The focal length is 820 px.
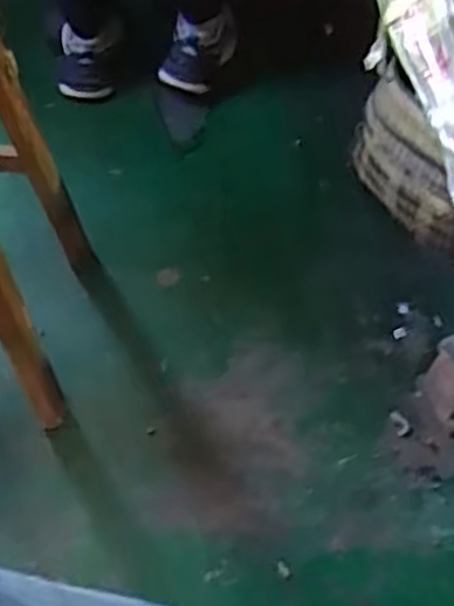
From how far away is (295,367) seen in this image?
47.64 inches

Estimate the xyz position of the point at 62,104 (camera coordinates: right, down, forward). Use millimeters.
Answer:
(-298, -359, 1441)

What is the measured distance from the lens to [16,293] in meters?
0.898

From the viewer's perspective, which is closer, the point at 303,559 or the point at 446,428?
the point at 303,559

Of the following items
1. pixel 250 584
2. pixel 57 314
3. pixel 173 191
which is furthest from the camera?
pixel 173 191

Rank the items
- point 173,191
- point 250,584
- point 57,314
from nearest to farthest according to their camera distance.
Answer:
point 250,584
point 57,314
point 173,191

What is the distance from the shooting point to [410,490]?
44.95 inches

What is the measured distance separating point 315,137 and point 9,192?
0.551 m

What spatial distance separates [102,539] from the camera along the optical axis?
104.2 centimetres

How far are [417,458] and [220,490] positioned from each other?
0.934ft

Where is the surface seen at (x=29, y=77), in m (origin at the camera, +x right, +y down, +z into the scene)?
(-0.350, -0.400, 1.409)

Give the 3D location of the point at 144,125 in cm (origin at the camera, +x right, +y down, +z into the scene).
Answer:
(-14.6, -31.4, 141.8)

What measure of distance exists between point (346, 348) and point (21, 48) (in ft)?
2.498

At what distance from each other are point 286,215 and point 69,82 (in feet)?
1.480

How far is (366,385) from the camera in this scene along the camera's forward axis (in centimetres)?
121.4

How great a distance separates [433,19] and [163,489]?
2.317ft

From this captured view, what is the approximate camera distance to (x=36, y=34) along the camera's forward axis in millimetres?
1391

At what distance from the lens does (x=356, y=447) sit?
115.9 cm

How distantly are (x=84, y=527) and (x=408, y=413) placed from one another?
1.576ft

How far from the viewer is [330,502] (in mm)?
1110

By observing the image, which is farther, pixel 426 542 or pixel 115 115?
pixel 115 115

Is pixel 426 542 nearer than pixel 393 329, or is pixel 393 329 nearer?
pixel 426 542

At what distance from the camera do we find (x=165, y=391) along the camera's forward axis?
3.801 ft
